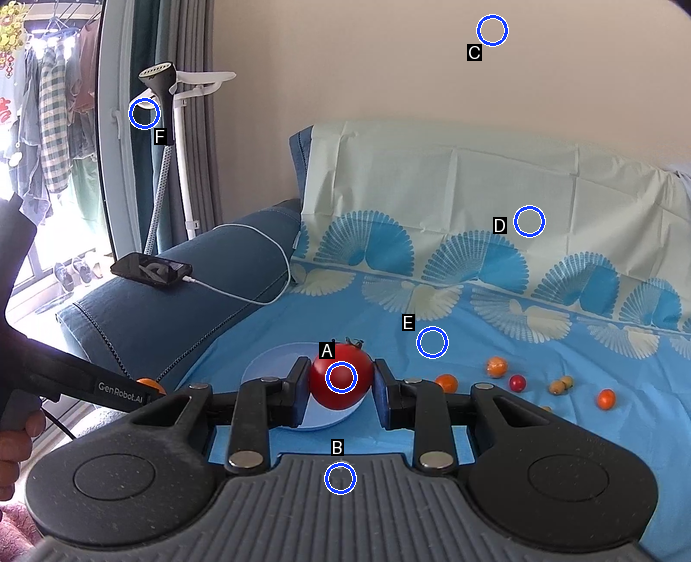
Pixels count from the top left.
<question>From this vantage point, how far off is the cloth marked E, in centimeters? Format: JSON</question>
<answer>{"answer_cm": 61.9}</answer>
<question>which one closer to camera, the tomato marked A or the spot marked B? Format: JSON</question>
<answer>{"answer": "spot marked B"}</answer>
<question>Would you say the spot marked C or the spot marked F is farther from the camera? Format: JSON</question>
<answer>{"answer": "spot marked F"}</answer>
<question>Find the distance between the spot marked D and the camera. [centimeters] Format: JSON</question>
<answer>{"answer_cm": 69.0}</answer>
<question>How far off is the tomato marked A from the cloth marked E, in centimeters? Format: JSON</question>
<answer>{"answer_cm": 53.2}</answer>
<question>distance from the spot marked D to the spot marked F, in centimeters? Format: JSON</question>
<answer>{"answer_cm": 122.8}</answer>
